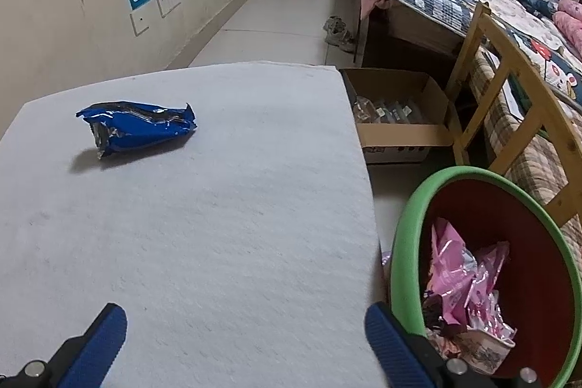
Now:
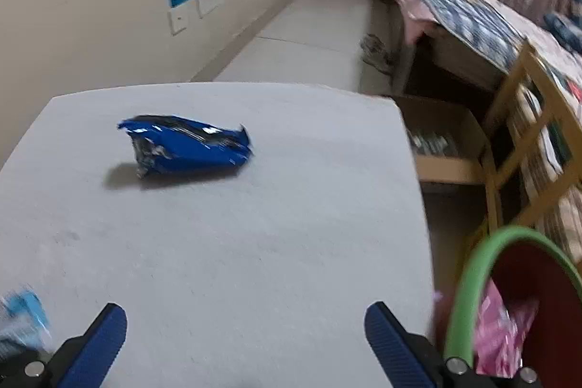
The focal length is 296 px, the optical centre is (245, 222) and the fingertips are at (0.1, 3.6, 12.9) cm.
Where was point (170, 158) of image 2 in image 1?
[122, 137]
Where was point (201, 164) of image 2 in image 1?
[149, 139]
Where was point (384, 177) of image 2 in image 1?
[321, 133]
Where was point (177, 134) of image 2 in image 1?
[128, 116]
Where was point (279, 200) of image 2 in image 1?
[219, 162]
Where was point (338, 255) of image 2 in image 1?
[275, 204]
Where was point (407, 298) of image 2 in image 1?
[348, 238]
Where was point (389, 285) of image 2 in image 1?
[328, 227]
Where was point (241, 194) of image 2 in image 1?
[186, 161]
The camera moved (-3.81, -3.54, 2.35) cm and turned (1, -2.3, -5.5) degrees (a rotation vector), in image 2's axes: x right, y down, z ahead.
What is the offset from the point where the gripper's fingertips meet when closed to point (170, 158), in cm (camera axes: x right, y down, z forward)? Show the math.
Same point in image 1: (122, 137)
Lens distortion: too large to triangulate
Depth ~ 25.4 cm
Right of the camera ~ -6.6 cm
Down from the camera ~ -5.7 cm
From the fingertips = (right, down, depth) - fingertips = (-6.6, -5.7, 25.4) - (0.1, 3.6, 12.9) = (-6.7, -9.3, 12.5) cm
If I closed now, would that point be between the fingertips? no
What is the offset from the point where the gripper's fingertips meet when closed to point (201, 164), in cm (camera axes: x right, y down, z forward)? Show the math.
Same point in image 1: (149, 139)
Lens distortion: too large to triangulate
Depth ~ 26.4 cm
Right of the camera = (x - centre x) * depth / focal length = (201 - 245) * 26.4 / 296 = -3.9 cm
Down from the camera = (y - centre y) * depth / focal length = (164 - 222) * 26.4 / 296 = -5.2 cm
From the fingertips = (right, down, depth) - fingertips = (-3.9, -5.2, 26.4) - (0.1, 3.6, 12.9) = (-4.0, -8.8, 13.5) cm
If I closed now, would that point be between the fingertips? no
